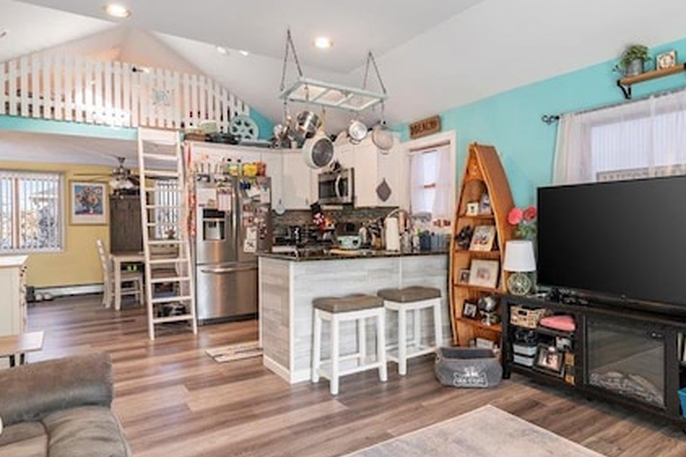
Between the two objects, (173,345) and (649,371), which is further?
(173,345)

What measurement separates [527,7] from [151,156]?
15.0 ft

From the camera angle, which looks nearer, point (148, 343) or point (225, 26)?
point (225, 26)

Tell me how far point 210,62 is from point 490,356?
199 inches

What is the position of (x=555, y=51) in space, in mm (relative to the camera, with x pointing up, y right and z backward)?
(1395, 1678, -3436)

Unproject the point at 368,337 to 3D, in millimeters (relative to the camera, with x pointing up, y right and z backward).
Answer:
(-954, 236, -3962)

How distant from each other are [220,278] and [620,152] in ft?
15.3

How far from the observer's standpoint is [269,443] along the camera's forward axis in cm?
264

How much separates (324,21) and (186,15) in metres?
1.02

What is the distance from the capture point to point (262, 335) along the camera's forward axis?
13.3 feet

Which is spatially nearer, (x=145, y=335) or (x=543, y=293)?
(x=543, y=293)

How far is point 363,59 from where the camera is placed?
4.40m

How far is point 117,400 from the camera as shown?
11.0 feet

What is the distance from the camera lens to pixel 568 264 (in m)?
3.20

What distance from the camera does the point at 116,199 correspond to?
826 centimetres

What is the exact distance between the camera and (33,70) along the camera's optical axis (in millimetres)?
5820

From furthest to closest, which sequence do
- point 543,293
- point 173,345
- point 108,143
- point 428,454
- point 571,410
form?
1. point 108,143
2. point 173,345
3. point 543,293
4. point 571,410
5. point 428,454

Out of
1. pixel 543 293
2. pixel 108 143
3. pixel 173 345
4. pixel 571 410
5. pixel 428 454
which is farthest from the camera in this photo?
pixel 108 143

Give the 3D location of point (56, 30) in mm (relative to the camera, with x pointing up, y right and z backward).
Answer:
(2069, -2964, -4906)

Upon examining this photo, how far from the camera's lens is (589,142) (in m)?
3.42

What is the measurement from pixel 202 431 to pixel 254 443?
382 mm

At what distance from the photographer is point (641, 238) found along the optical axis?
9.06 ft

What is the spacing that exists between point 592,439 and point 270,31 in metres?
3.68
